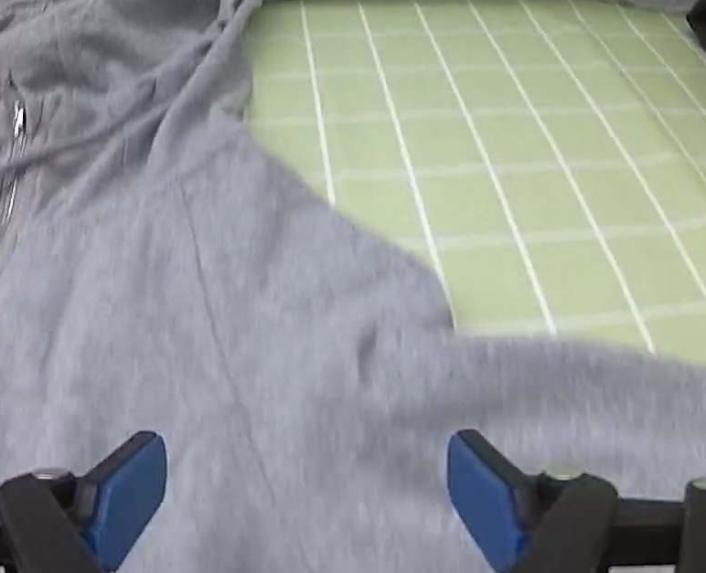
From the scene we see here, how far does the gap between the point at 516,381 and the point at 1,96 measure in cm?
31.4

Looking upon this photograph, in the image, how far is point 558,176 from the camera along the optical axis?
311 millimetres

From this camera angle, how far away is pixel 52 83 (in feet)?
1.140

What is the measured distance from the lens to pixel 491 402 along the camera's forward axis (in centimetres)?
20.9

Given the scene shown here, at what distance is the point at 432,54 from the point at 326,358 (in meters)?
0.235

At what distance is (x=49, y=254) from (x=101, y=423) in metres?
0.087

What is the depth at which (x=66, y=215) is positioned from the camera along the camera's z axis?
0.269 metres

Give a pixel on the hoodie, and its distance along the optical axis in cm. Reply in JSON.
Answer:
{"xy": [116, 262], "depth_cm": 24.9}

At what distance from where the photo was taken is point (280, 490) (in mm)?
191

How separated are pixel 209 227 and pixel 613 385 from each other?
163 millimetres

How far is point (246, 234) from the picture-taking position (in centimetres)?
26.1

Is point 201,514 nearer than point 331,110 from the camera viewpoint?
Yes

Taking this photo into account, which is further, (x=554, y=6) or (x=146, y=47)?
(x=554, y=6)

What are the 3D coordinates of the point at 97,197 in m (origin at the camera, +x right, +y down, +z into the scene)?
(-0.110, -0.038, 0.278)

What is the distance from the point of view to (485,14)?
420 mm

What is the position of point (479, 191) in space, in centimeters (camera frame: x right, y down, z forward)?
(5.8, -4.3, 30.3)

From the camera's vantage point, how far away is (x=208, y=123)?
1.024 feet

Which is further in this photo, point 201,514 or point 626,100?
point 626,100
